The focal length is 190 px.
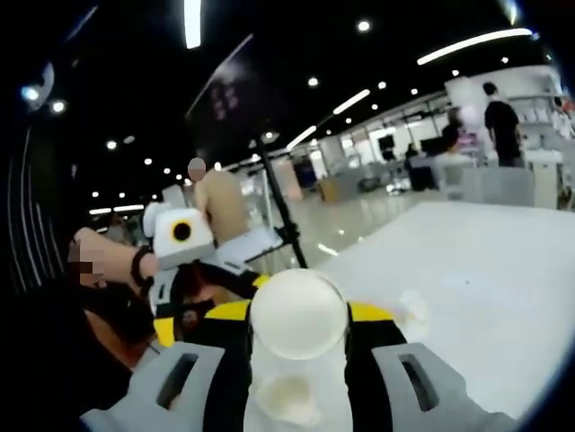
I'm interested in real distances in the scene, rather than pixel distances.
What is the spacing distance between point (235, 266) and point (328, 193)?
5.332 m

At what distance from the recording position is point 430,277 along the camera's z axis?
40.6 centimetres

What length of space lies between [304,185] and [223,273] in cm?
563.6

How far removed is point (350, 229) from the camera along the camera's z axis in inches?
132.13

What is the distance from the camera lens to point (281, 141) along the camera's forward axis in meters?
5.539

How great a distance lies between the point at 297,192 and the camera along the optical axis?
5.781 m

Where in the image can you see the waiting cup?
(286, 395)

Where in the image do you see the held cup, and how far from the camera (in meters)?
(298, 315), 0.090 meters

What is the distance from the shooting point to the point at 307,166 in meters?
5.572

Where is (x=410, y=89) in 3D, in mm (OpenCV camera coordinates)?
(3020, -3486, 3573)

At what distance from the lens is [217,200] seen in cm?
138.9

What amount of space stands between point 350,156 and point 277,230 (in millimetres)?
5033

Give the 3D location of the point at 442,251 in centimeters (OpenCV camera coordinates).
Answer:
(46.8, 10.4, 48.2)

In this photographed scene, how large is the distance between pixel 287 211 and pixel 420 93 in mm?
5620

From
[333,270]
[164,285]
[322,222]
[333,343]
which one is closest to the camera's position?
[333,343]

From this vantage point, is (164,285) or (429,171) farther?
(429,171)

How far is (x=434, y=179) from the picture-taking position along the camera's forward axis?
3.375 m

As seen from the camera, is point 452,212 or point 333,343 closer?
point 333,343

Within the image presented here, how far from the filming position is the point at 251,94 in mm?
507
